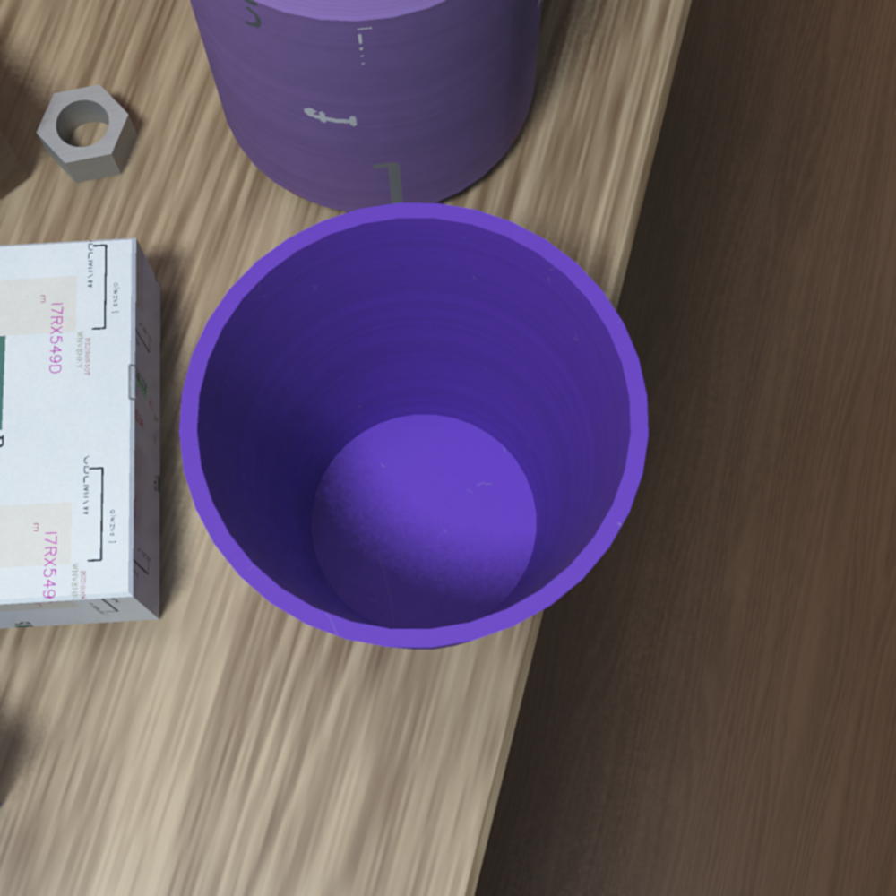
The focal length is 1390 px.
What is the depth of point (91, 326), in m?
0.30
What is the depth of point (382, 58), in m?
0.27
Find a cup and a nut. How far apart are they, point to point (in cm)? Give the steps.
Cup: pixel (413, 425), depth: about 31.6 cm
Nut: pixel (78, 114), depth: about 33.9 cm
Difference in the image plane: about 11.2 cm
Depth difference = 33.9 - 31.6 = 2.3 cm
Total distance = sqrt(difference in the image plane^2 + depth difference^2) = sqrt(11.2^2 + 2.3^2) = 11.4 cm
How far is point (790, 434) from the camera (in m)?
1.03
